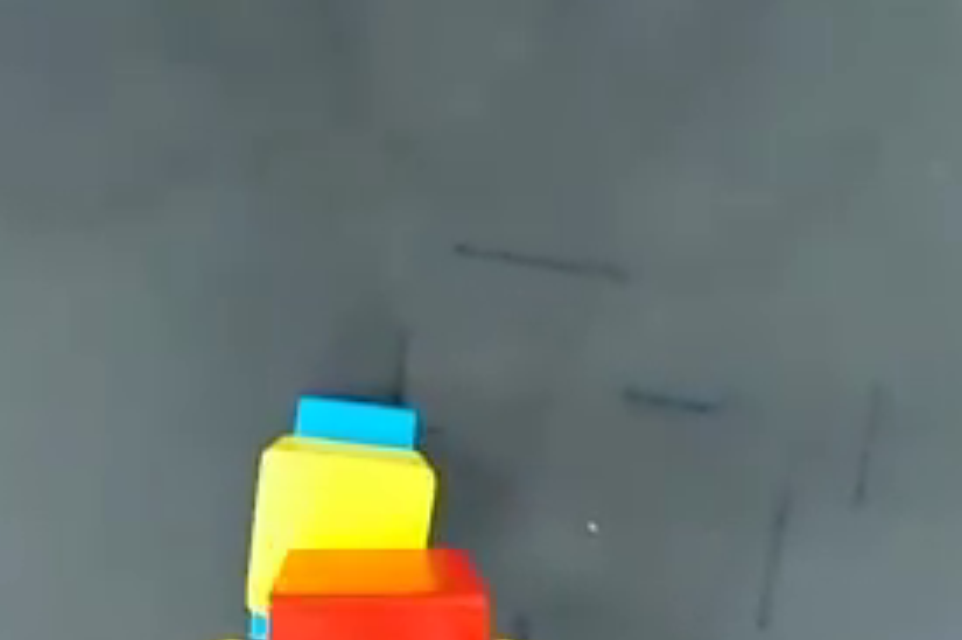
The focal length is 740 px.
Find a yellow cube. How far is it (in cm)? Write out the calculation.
Location: (327, 494)
Endpoints: (252, 521), (430, 539)
Apparent span = sqrt((430 - 252)^2 + (539 - 521)^2) = 179 px
Actual span ≈ 3.1 cm
Distance = focal length * actual span / apparent span = 740 * 3.1 / 179 = 12.8 cm
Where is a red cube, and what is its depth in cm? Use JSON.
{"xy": [376, 627], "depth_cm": 9.3}
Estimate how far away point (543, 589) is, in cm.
21.6
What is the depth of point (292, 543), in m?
0.13
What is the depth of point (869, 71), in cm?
21.3
